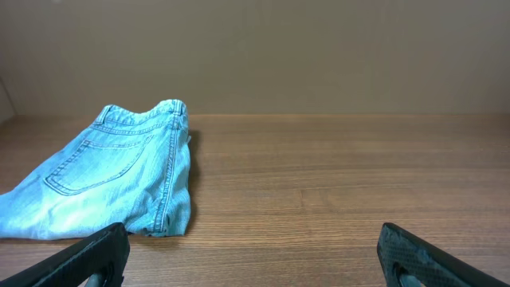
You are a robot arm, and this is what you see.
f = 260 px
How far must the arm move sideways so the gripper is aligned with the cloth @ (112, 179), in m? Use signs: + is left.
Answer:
0.190
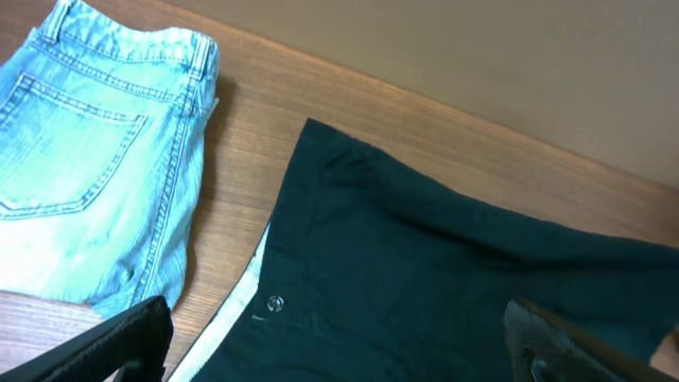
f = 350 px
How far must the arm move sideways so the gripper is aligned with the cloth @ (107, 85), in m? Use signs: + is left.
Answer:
0.242
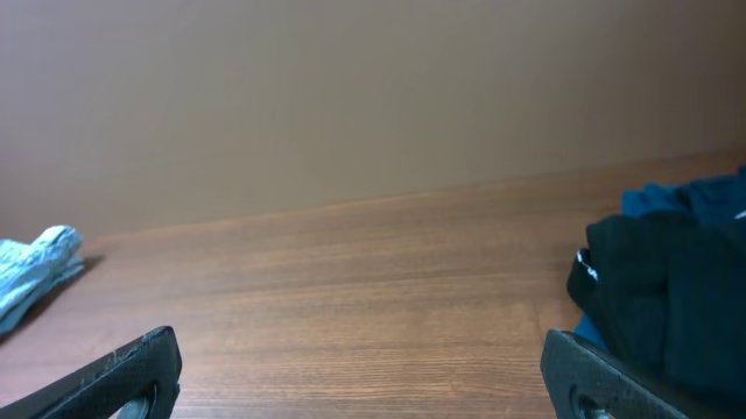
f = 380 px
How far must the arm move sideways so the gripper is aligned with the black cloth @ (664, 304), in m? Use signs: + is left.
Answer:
-0.223
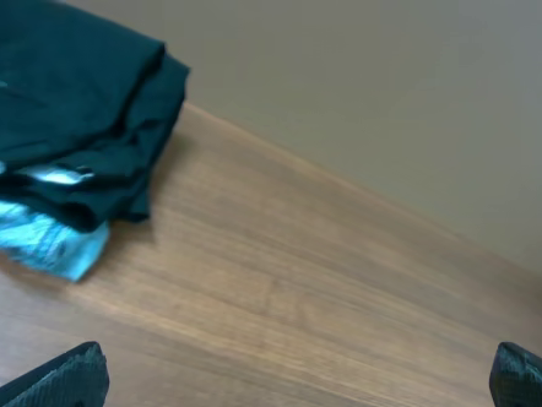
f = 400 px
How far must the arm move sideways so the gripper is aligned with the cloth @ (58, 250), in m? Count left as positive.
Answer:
0.165
